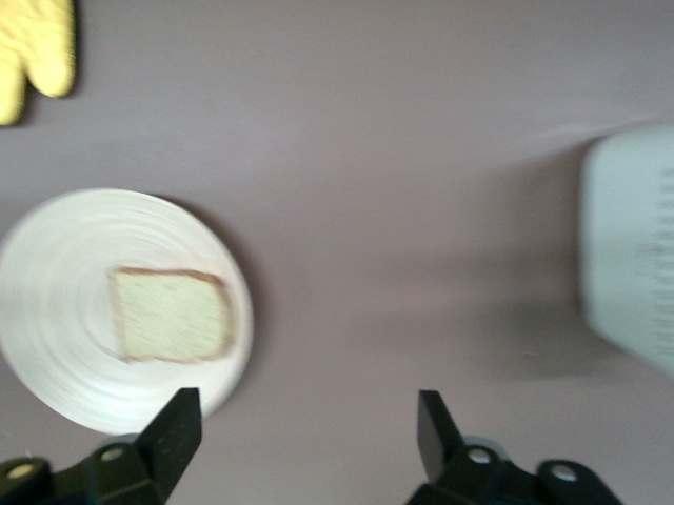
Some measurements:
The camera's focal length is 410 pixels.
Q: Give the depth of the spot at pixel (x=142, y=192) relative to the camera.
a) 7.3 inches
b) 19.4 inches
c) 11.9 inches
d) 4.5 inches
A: b) 19.4 inches
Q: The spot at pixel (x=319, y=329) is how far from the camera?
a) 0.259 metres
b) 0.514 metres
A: b) 0.514 metres
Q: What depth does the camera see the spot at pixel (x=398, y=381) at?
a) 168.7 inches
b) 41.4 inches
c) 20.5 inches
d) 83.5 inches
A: c) 20.5 inches
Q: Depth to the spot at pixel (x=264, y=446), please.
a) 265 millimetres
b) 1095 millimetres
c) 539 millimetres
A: c) 539 millimetres
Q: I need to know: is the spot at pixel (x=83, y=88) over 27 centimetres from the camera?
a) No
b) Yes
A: b) Yes
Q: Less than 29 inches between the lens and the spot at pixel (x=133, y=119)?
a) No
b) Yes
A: b) Yes
